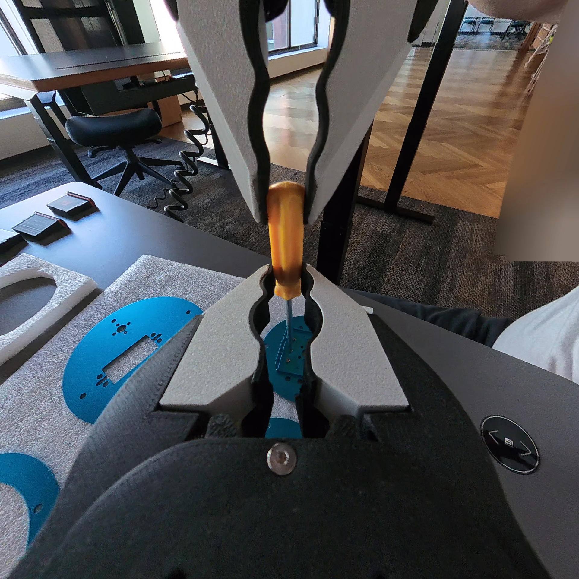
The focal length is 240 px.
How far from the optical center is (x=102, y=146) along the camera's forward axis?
1460 mm

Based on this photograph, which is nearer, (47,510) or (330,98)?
(330,98)

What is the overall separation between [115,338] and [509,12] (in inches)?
18.13

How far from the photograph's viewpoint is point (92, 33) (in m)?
1.483

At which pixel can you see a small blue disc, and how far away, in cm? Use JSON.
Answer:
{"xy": [283, 387], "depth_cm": 19.1}

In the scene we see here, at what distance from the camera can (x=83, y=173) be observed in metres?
1.251

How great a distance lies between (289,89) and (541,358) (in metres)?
5.278

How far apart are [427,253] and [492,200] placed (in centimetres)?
86.7

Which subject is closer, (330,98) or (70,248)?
(330,98)

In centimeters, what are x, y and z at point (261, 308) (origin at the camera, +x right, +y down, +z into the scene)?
(-1.2, 0.8, 10.2)

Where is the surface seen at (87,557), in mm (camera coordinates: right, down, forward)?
(-32, 43, 39)

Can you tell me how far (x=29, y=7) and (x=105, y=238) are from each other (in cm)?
212.2

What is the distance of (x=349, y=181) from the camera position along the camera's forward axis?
577 mm

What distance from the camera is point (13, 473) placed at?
15.7cm

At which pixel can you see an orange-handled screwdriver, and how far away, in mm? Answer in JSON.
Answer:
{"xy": [286, 238], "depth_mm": 111}

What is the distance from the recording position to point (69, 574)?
3.7 centimetres

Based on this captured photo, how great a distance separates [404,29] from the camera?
0.223ft

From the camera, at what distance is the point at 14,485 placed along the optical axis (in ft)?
0.503

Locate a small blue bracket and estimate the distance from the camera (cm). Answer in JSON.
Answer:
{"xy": [292, 354], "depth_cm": 20.8}

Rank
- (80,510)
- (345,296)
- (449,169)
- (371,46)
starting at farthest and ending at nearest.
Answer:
1. (449,169)
2. (345,296)
3. (371,46)
4. (80,510)
